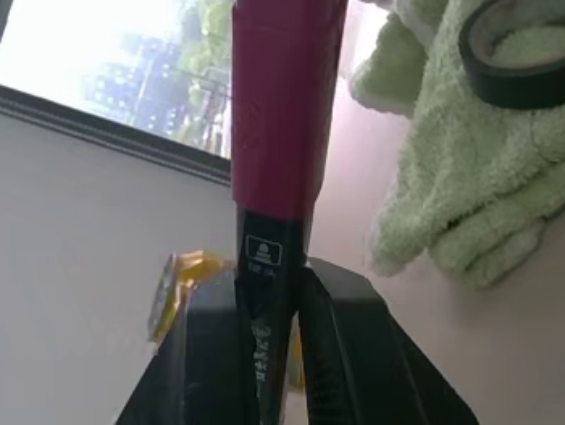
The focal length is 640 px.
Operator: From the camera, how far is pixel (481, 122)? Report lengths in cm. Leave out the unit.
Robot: 24
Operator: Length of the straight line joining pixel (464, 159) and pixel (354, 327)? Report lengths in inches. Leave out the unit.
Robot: 7
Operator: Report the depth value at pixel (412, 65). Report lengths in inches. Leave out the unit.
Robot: 13
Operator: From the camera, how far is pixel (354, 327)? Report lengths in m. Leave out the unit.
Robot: 0.08
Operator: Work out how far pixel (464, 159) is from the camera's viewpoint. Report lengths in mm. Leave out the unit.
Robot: 240
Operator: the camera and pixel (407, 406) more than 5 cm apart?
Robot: Yes.
